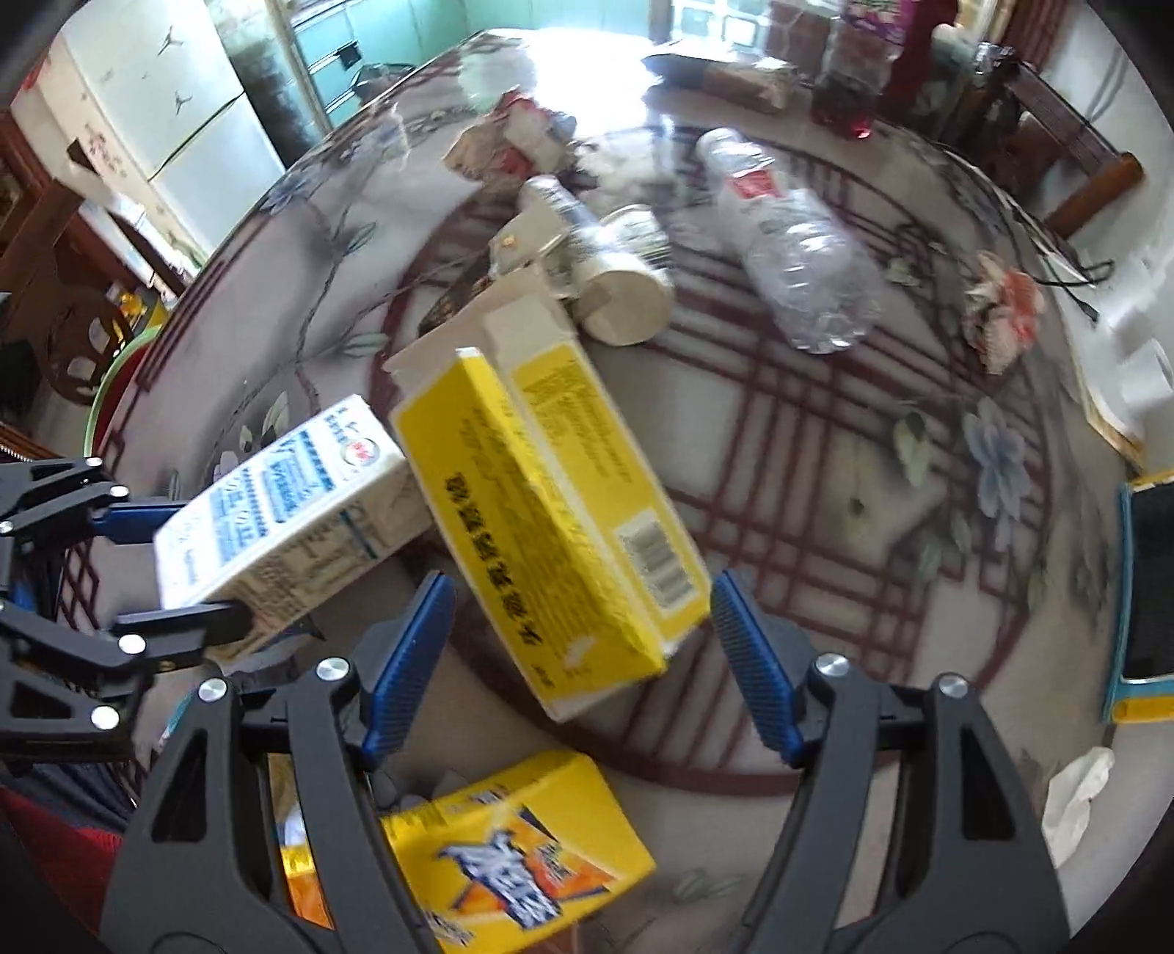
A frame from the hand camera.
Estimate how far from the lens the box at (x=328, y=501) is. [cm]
13.2 cm
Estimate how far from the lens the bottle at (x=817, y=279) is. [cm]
16.8 cm
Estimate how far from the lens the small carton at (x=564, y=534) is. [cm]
11.8 cm
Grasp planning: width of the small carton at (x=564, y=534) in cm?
6.7 cm
